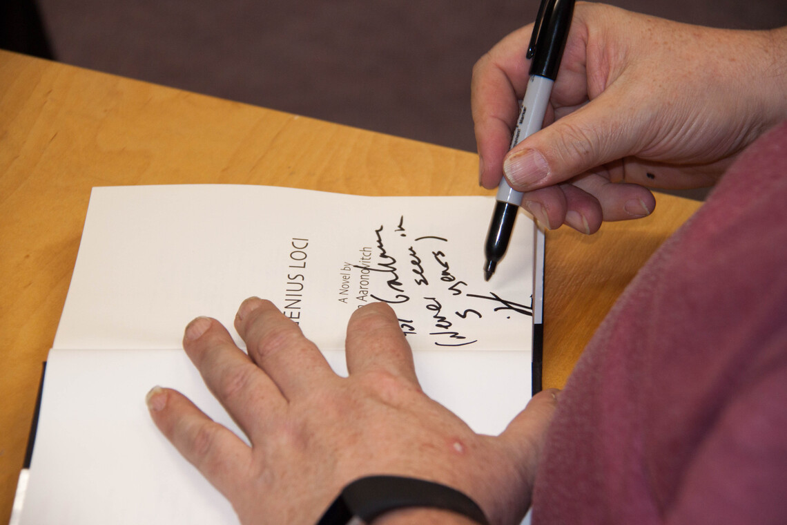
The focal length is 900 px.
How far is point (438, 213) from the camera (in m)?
0.437
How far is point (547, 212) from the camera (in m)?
0.434
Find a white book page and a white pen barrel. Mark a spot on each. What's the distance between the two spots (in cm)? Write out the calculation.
White book page: pixel (294, 264), depth ≈ 40.8 cm
White pen barrel: pixel (527, 125), depth ≈ 43.1 cm
Offset across the image ≈ 12.8 cm
Depth offset = 43.1 − 40.8 = 2.3 cm
Distance = √(offset across the image² + depth offset²) = √(12.8² + 2.3²) = 13.0 cm
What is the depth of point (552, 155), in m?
0.411
